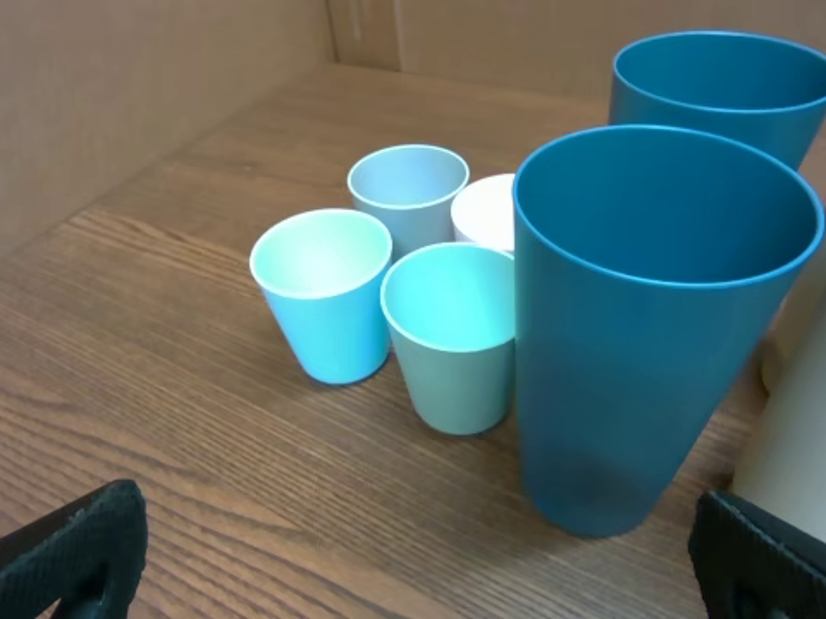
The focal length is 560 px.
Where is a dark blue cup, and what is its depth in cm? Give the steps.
Position in the image: (671, 220)
Edges: (521, 444), (713, 134)
Apparent size = sqrt((713 - 521)**2 + (444 - 134)**2) = 365 px
Physical size ~ 14.4 cm
Distance from the camera = focal length * physical size / apparent size = 560 * 14.4 / 365 = 22.1 cm
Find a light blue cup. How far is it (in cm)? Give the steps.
Position in the image: (320, 257)
Edges: (320, 210), (320, 380)
Apparent size = 380 - 210 = 170 px
Physical size ~ 10.0 cm
Distance from the camera = focal length * physical size / apparent size = 560 * 10.0 / 170 = 32.9 cm
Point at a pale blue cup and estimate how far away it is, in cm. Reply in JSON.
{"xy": [408, 179], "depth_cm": 38.7}
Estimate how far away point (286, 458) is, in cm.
30.6
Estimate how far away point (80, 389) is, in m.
0.351
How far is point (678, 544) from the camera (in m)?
0.258
